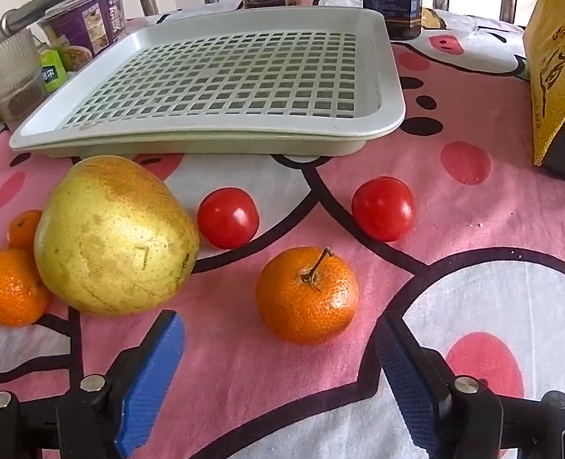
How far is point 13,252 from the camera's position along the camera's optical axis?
5.39 inches

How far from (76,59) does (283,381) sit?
46.4 centimetres

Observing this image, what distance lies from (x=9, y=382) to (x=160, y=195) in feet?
0.45

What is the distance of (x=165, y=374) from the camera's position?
0.10 m

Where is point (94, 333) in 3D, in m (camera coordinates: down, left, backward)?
(0.051, 0.092, -0.144)

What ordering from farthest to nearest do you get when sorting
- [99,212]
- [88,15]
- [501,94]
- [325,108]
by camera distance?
[88,15]
[501,94]
[325,108]
[99,212]

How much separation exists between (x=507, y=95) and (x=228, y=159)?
0.25m

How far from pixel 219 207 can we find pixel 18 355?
0.462 ft

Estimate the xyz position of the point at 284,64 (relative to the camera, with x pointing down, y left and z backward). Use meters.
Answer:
(-0.144, -0.002, -0.275)

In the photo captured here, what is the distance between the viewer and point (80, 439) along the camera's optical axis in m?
0.05

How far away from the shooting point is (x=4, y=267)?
0.418ft

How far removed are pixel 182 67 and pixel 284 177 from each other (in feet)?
0.64

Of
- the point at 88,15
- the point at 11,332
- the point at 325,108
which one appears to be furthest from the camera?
the point at 88,15

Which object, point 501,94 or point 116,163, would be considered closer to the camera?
point 116,163

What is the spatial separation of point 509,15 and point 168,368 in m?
0.69

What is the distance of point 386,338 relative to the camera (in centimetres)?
10.4

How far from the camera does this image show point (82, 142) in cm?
19.6

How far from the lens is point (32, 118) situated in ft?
0.79

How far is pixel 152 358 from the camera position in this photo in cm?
8.7

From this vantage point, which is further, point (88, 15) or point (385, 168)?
point (88, 15)

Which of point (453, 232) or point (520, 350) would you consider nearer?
point (520, 350)

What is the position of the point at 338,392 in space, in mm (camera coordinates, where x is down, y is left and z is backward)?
(63, -22, -120)

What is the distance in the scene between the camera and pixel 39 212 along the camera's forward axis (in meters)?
0.17
